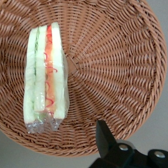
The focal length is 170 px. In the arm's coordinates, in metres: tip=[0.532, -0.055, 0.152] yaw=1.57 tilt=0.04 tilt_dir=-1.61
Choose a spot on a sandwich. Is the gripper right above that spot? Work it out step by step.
Sandwich: pixel (45, 78)
Where the gripper would land: (50, 111)
Error right in the image ≈ -0.008 m
Error up in the image ≈ 0.033 m
Image right, in the arm's axes = (cos(yaw), sin(yaw)) = (cos(1.57), sin(1.57)) = (0.001, 1.000)
Image up, in the arm's axes = (-sin(yaw), cos(yaw)) = (-1.000, 0.001)
Move = error right · image right + error up · image up = -0.008 · (0.001, 1.000) + 0.033 · (-1.000, 0.001) = (-0.033, -0.008) m
New position = tip + move = (0.532, -0.055) + (-0.033, -0.008) = (0.499, -0.063) m
Distance to move = √((-0.033)² + (-0.008)²) = 0.034 m
Lined up (within 0.02 m)? 0.034 ≥ 0.02, so no
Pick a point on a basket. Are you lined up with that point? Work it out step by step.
Basket: pixel (115, 57)
Where the gripper would land: (50, 111)
Error right in the image ≈ 0.100 m
Error up in the image ≈ 0.050 m
Image right, in the arm's axes = (cos(yaw), sin(yaw)) = (cos(1.57), sin(1.57)) = (0.001, 1.000)
Image up, in the arm's axes = (-sin(yaw), cos(yaw)) = (-1.000, 0.001)
Move = error right · image right + error up · image up = 0.100 · (0.001, 1.000) + 0.050 · (-1.000, 0.001) = (-0.050, 0.100) m
New position = tip + move = (0.532, -0.055) + (-0.050, 0.100) = (0.482, 0.045) m
Distance to move = √((-0.050)² + 0.100²) = 0.112 m
Lined up (within 0.02 m)? 0.112 ≥ 0.02, so no
